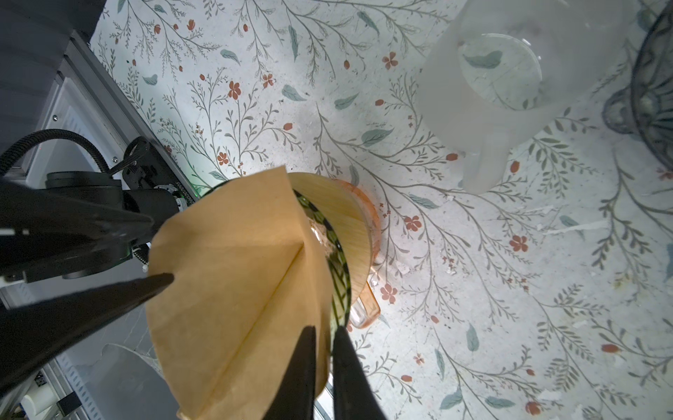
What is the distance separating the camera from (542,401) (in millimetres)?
211

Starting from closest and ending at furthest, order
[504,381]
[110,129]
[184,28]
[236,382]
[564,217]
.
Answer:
[236,382] < [564,217] < [504,381] < [184,28] < [110,129]

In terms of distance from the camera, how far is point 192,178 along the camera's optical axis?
0.315 metres

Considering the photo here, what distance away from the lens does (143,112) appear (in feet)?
1.085

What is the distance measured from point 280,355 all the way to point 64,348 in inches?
2.92

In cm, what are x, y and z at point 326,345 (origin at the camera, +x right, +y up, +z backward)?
(0.0, -4.8, -8.5)

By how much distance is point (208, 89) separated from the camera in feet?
0.958

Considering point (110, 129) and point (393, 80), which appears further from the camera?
point (110, 129)

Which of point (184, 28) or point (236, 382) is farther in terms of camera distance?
point (184, 28)

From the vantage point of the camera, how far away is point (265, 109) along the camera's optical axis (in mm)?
270

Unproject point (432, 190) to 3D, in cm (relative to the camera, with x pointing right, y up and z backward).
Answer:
(10.2, 1.3, -22.3)

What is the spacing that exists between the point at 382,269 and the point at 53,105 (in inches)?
22.89

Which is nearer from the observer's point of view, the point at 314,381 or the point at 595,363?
the point at 314,381

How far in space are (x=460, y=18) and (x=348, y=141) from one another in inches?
5.30

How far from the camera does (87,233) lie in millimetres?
86

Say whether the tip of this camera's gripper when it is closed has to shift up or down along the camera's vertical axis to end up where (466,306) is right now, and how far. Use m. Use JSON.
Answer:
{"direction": "down", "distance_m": 0.040}

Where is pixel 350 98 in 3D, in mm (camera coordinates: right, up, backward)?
(26, 101, -238)

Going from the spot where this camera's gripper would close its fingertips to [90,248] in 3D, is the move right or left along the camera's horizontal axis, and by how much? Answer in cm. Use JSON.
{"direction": "left", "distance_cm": 9.3}

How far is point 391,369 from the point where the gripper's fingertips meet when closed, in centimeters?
21.0

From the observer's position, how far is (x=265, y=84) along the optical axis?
0.267 metres

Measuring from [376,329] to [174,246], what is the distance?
221 millimetres

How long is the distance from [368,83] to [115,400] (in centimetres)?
63.8

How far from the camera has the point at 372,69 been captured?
0.752ft

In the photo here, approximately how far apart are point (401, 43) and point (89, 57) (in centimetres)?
45.6

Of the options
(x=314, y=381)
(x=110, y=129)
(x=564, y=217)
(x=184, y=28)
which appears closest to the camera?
(x=314, y=381)

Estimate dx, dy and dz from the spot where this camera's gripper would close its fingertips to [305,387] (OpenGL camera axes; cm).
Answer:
(-0.4, 0.4, 3.1)

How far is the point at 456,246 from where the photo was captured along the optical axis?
0.726ft
